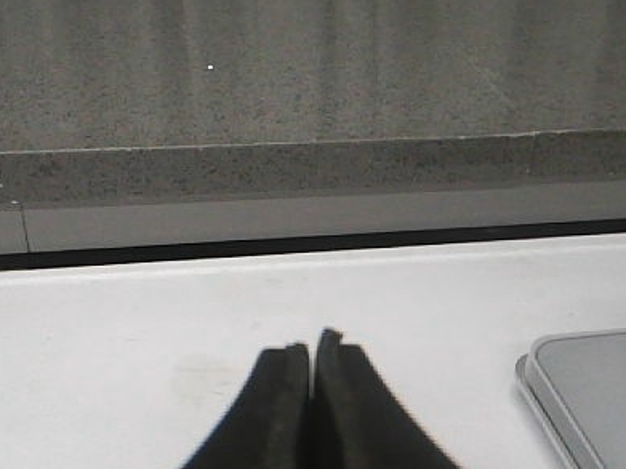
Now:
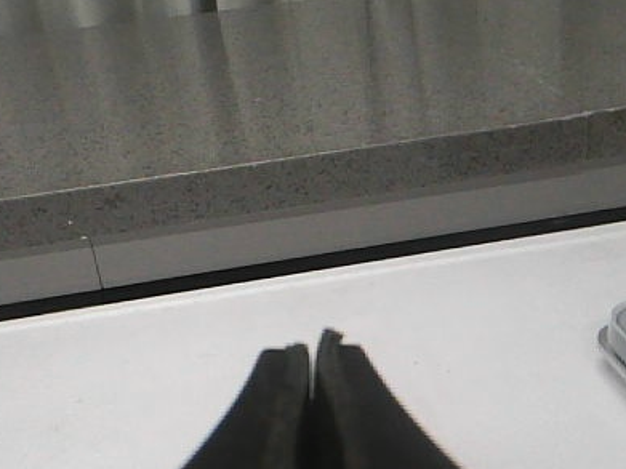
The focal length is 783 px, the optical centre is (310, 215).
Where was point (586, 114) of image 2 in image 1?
[534, 134]
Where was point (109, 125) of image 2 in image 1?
[51, 78]
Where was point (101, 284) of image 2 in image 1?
[25, 249]
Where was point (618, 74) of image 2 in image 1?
[570, 91]
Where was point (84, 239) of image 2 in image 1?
[13, 203]
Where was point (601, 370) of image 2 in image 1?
[514, 399]
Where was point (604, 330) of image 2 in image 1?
[522, 359]
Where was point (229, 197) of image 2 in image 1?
[170, 177]
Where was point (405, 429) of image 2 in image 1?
on the gripper
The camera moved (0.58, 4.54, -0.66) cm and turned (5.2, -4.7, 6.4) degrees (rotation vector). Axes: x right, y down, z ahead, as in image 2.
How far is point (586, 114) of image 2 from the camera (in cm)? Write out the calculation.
Match in image 1: (534, 134)
Lens distortion: small
Without the rotation = (534, 134) rotated by (-5.2, 4.7, -6.4) degrees = (597, 175)
Disparity in y = 175 − 114 = 61 px
Pixels from centre = 175 − 215 = -40 px
Depth = (focal length × move down − pixels from centre × move ahead) / disparity = (783 × 4.54 − (-40) × (-0.66)) / 61 = (3554.82 − 26.4) / 61 = 3528.42 / 61 = 57.8 cm
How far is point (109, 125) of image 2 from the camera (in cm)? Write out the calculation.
Match in image 1: (51, 78)
Lens distortion: small
Without the rotation = (51, 78) rotated by (-5.2, 4.7, -6.4) degrees = (113, 178)
Disparity in y = 178 − 125 = 53 px
Pixels from centre = 178 − 215 = -37 px
Depth = (focal length × move down − pixels from centre × move ahead) / disparity = (783 × 4.54 − (-37) × (-0.66)) / 53 = (3554.82 − 24.42) / 53 = 3530.4 / 53 = 66.6 cm
